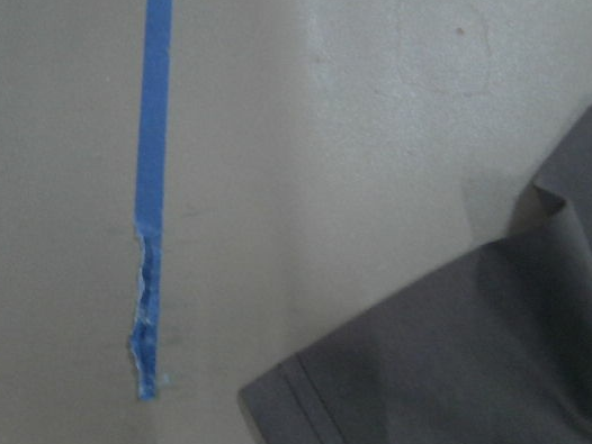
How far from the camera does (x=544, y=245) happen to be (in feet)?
0.623

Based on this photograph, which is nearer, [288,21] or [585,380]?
[585,380]

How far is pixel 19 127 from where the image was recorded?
19.0 cm

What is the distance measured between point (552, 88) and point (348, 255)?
0.110 m

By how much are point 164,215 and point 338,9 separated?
0.356ft

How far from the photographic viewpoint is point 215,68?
0.666 feet

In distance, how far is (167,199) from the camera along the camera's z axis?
0.622 ft

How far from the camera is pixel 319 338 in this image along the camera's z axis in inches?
7.25

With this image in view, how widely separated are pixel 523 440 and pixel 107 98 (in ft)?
0.637

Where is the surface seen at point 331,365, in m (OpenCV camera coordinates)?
(0.012, 0.050, 0.181)

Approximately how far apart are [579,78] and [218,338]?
178mm

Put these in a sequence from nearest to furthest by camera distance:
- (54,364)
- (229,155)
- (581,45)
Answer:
(54,364) → (229,155) → (581,45)

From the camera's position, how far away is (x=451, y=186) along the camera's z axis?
0.659 ft

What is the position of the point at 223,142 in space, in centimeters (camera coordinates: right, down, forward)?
(-2.7, -3.0, 19.7)

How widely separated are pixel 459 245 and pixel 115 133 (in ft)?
0.441

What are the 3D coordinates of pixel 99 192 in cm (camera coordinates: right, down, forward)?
(-7.1, -1.0, 18.8)

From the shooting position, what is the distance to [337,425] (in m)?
0.177

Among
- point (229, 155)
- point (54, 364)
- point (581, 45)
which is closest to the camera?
point (54, 364)

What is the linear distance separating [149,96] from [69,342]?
0.307 ft

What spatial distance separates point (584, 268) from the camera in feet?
0.624

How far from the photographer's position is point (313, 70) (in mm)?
206

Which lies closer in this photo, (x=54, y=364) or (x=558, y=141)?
(x=54, y=364)
